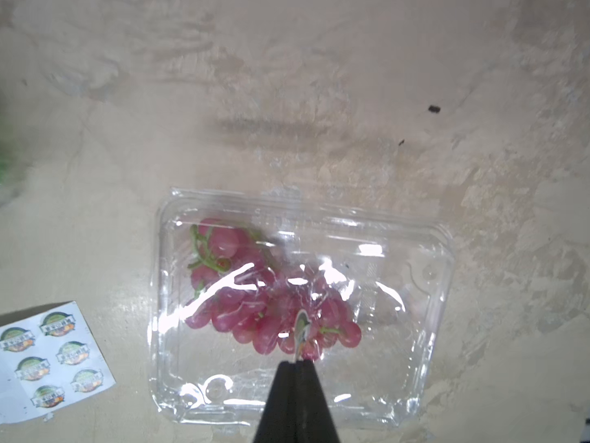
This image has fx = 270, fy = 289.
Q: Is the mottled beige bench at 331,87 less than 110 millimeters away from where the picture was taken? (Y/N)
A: N.
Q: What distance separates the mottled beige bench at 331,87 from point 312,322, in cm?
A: 16.0 centimeters.
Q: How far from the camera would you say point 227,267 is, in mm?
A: 184 millimeters.
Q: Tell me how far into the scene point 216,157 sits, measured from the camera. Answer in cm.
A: 20.2 centimeters.
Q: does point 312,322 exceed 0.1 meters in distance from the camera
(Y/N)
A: Y.
